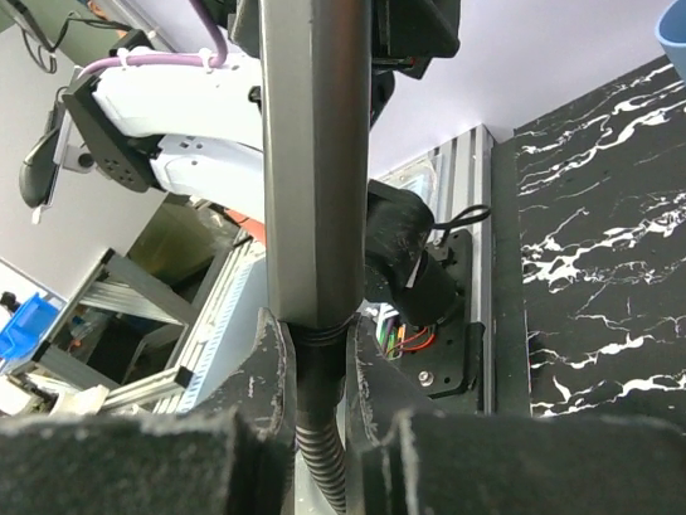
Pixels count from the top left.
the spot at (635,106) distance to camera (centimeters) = 51
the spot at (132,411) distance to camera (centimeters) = 83
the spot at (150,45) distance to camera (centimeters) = 43
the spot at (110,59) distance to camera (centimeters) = 40
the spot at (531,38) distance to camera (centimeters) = 58
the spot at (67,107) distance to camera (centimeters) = 41
